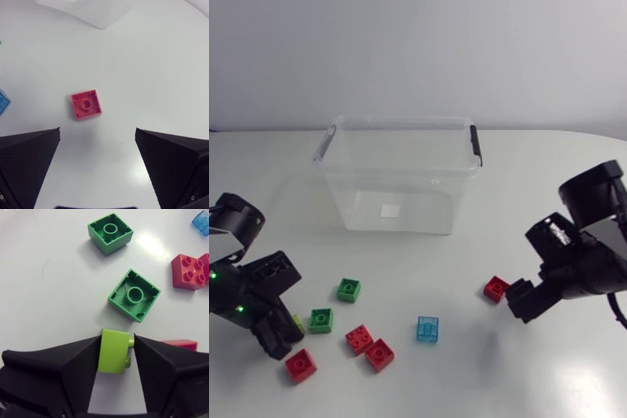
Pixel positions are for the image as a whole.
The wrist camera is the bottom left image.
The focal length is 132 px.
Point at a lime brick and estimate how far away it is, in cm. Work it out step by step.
Position in the image: (114, 353)
Endpoints: (100, 350), (127, 353)
Apparent span = √((127 - 100)² + (353 - 350)²) = 27 px
Real span ≈ 2.0 cm
Distance = focal length × real span / apparent span = 132 × 2.0 / 27 = 9.8 cm
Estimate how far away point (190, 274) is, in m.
0.114
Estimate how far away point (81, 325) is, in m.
0.116
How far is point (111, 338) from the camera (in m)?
0.093
